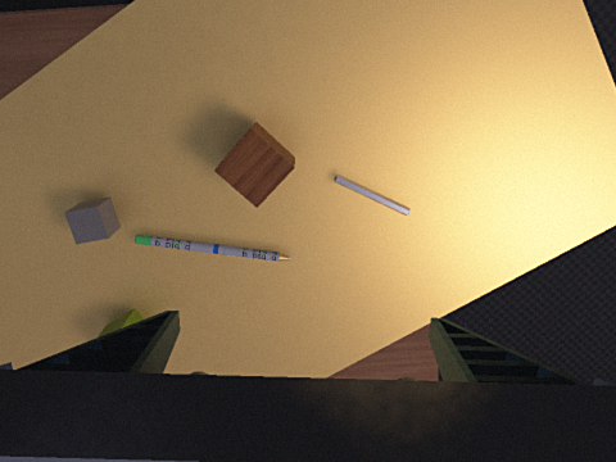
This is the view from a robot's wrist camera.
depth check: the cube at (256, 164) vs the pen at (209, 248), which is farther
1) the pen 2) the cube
1)
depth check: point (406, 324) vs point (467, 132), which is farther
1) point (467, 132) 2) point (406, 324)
2)
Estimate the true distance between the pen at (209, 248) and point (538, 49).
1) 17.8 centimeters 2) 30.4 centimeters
2)
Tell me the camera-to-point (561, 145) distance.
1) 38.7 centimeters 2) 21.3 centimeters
1)
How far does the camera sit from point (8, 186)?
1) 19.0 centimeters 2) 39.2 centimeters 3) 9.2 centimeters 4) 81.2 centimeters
2)
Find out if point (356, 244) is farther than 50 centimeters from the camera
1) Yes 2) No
2)
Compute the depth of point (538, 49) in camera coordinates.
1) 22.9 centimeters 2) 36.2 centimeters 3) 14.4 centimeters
2)
